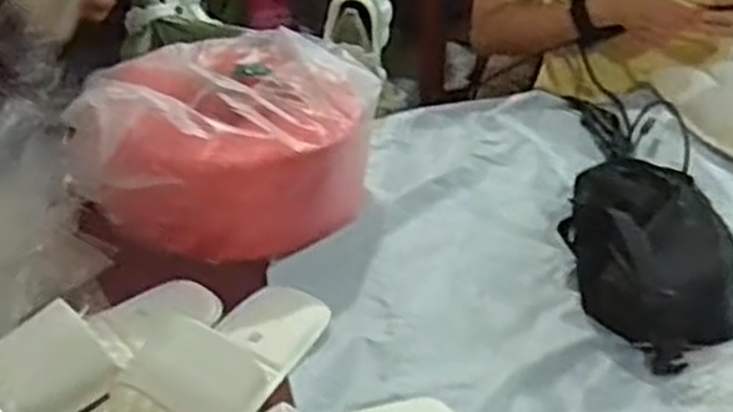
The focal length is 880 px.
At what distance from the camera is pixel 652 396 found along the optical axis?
0.71 meters

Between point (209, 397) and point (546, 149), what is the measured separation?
20.23 inches

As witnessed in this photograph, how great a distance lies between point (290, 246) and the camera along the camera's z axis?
0.88m

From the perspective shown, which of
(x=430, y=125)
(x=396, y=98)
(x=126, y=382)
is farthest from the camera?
(x=396, y=98)

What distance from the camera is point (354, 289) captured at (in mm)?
823

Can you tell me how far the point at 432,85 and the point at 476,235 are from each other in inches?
25.90

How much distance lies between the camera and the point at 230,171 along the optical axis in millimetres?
815

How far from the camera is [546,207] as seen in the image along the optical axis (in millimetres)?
929

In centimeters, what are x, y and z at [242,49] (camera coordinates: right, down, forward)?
(-13.8, -17.5, 96.2)

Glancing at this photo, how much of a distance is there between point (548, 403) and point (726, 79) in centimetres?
57.5

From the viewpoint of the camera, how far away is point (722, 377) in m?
0.71

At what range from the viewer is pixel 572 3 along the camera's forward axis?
1169 mm

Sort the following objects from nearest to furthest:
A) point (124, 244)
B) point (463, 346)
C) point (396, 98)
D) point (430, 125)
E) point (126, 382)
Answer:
point (126, 382) < point (463, 346) < point (124, 244) < point (430, 125) < point (396, 98)

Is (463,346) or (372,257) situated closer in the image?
(463,346)

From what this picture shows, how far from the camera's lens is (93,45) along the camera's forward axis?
4.374 ft

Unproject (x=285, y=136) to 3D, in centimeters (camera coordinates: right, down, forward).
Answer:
(-7.6, -6.5, 81.7)

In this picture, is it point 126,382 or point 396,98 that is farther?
point 396,98

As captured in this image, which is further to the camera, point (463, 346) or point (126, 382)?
point (463, 346)

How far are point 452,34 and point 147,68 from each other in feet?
2.37

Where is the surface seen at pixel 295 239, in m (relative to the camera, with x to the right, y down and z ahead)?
(-0.071, 0.033, 0.872)

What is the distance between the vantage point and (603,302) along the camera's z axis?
30.07 inches

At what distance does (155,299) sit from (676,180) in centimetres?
50.2

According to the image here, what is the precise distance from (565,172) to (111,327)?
0.51 m
